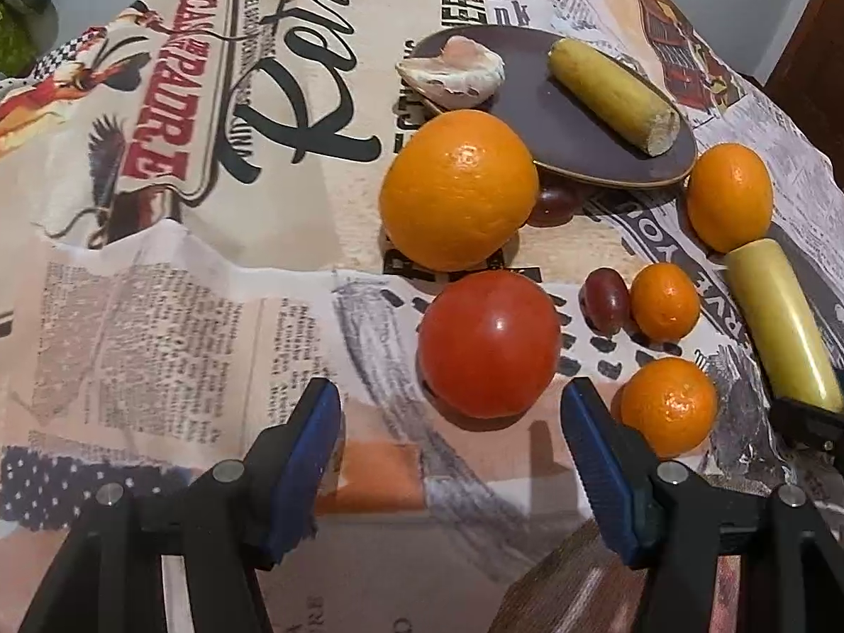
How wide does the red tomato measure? ~4.4cm.
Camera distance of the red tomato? ~12.4cm.
